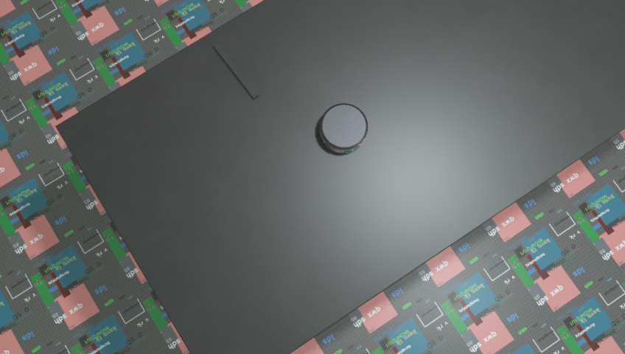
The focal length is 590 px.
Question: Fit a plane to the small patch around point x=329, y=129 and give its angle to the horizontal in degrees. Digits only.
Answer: 0

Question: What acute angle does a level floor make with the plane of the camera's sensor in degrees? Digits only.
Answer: 10

